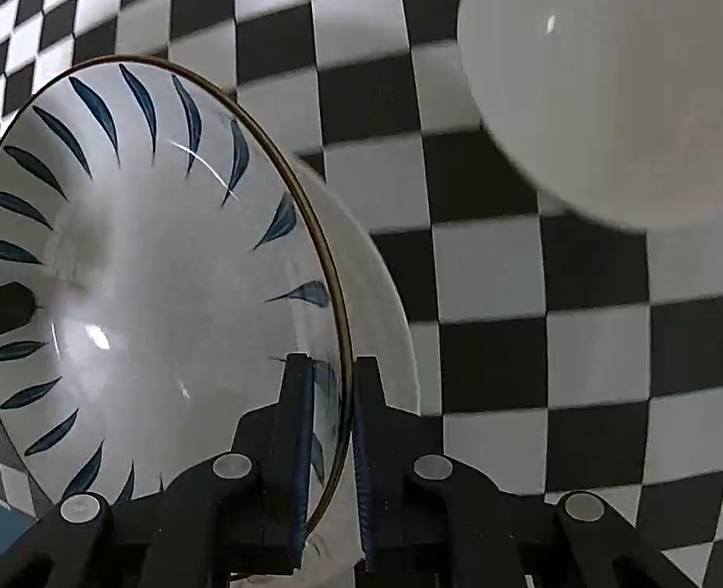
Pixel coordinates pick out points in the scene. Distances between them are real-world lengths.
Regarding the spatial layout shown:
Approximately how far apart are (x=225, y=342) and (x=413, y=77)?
5.15 inches

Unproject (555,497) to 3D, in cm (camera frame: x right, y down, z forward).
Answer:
(8.3, 8.9, 18.8)

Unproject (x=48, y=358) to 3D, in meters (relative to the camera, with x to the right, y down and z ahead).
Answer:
(-0.138, 0.032, 0.186)

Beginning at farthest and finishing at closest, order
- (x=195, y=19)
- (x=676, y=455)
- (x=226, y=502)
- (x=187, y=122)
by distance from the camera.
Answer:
1. (x=195, y=19)
2. (x=676, y=455)
3. (x=187, y=122)
4. (x=226, y=502)

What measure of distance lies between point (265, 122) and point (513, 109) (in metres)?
0.117

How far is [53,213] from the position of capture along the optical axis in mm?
172

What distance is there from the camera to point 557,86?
16.1 cm

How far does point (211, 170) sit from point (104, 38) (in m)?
0.191

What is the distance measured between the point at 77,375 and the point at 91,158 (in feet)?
0.309

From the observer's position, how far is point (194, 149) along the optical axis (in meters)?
0.142

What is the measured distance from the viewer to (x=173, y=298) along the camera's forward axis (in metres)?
0.169

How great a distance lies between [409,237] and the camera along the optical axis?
199 mm

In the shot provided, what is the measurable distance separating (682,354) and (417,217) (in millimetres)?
126

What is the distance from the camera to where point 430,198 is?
0.195 metres

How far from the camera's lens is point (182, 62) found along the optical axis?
225 mm

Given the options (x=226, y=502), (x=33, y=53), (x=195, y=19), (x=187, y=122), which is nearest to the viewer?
(x=226, y=502)

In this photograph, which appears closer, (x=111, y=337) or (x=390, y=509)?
(x=390, y=509)

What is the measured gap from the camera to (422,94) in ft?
0.629

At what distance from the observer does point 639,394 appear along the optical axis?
17.6cm

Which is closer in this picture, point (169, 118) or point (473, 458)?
point (169, 118)

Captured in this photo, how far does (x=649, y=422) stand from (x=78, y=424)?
0.239m

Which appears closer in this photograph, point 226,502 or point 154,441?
point 226,502

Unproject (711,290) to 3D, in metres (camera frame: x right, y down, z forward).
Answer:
(0.142, 0.003, 0.164)
